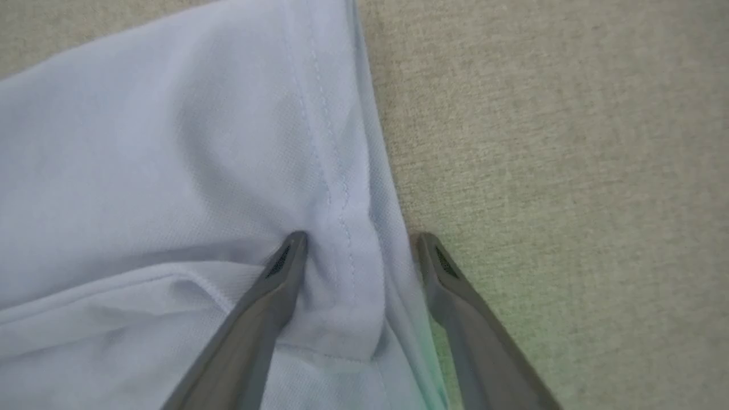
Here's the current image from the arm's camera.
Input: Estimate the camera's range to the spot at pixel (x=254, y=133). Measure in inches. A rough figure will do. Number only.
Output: 4
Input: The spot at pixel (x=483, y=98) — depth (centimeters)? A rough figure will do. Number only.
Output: 10
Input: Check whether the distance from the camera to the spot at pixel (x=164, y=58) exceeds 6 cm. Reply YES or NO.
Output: YES.
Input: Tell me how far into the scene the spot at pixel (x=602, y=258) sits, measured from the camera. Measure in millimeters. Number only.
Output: 95
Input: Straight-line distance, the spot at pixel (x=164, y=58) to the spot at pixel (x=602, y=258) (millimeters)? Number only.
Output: 167
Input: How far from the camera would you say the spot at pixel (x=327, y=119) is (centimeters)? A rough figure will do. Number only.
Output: 9
